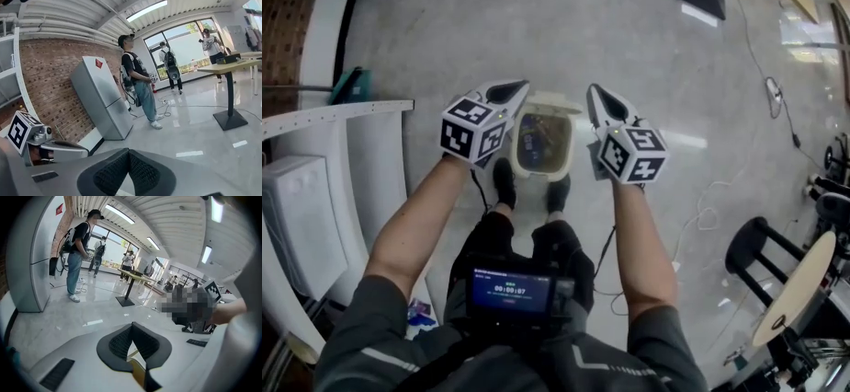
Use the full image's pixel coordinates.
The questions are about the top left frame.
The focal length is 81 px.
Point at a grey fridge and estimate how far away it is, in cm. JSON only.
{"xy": [102, 102], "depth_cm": 114.9}
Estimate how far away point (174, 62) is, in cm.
190.3
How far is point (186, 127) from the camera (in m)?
0.994
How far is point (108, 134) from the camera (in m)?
1.478
